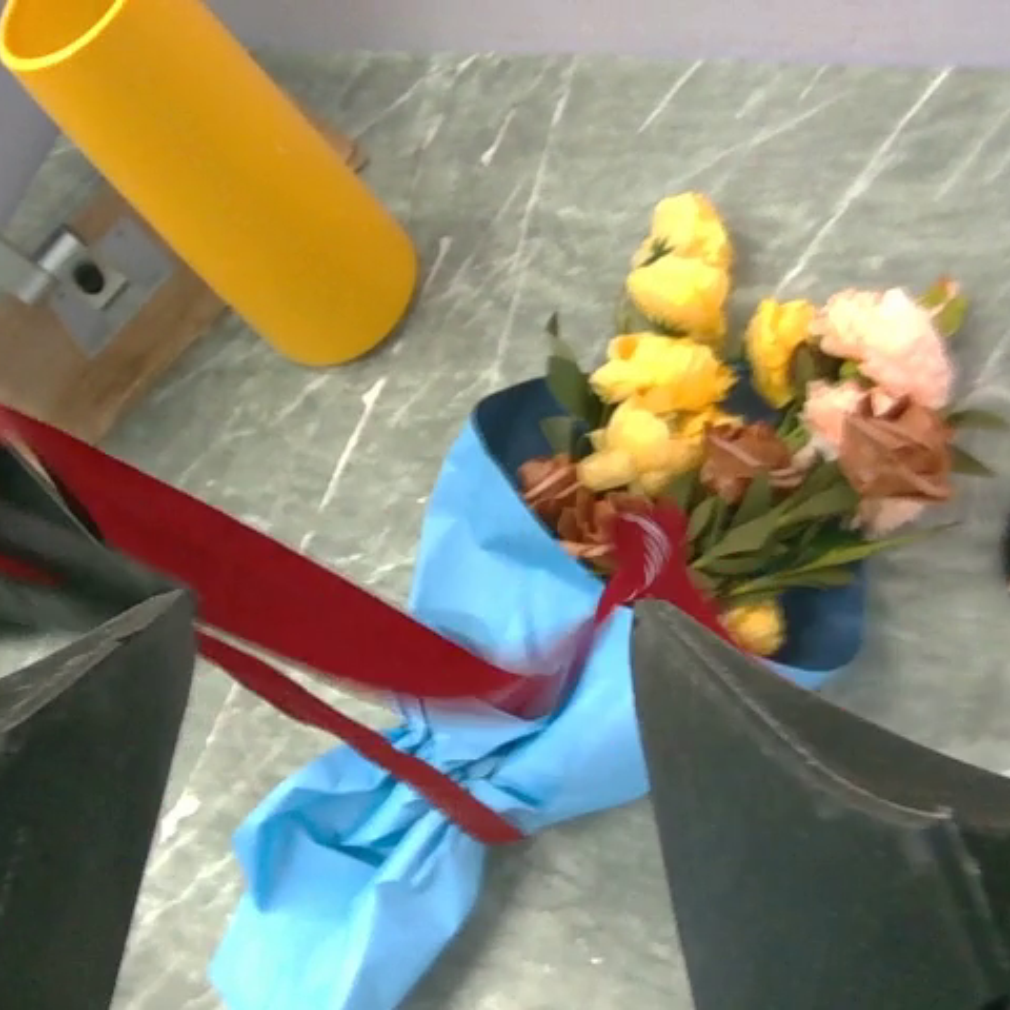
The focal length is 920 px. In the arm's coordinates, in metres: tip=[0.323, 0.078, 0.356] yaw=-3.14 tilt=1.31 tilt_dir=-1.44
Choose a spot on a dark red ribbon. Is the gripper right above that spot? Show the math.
Dark red ribbon: at (272, 600)
Where the gripper would land: (742, 803)
Error right in the picture ≈ -0.047 m
Error up in the picture ≈ 0.016 m
Picture right, in the arm's axes = (cos(yaw), sin(yaw)) = (cos(-3.14), sin(-3.14)) = (-1.000, -0.002)
Picture up, in the arm's axes = (-sin(yaw), cos(yaw)) = (0.002, -1.000)
Move = error right × picture right + error up × picture up = -0.047 × (-1.000, -0.002) + 0.016 × (0.002, -1.000) = (0.047, -0.016) m
New position = tip + move = (0.323, 0.078) + (0.047, -0.016) = (0.370, 0.062) m
Length of the move = √(0.047² + (-0.016)²) = 0.050 m
Lined up (within 0.02 m)? 0.050 ≥ 0.02, so no
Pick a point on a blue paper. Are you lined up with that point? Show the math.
Blue paper: at (360, 863)
Where the gripper would land: (742, 803)
Error right in the picture ≈ -0.188 m
Error up in the picture ≈ -0.026 m
Picture right, in the arm's axes = (cos(yaw), sin(yaw)) = (cos(-3.14), sin(-3.14)) = (-1.000, -0.002)
Picture up, in the arm's axes = (-sin(yaw), cos(yaw)) = (0.002, -1.000)
Move = error right × picture right + error up × picture up = -0.188 × (-1.000, -0.002) + (-0.026) × (0.002, -1.000) = (0.188, 0.026) m
New position = tip + move = (0.323, 0.078) + (0.188, 0.026) = (0.511, 0.104) m
Length of the move = √(0.188² + 0.026²) = 0.190 m
Lined up (within 0.02 m)? 0.190 ≥ 0.02, so no
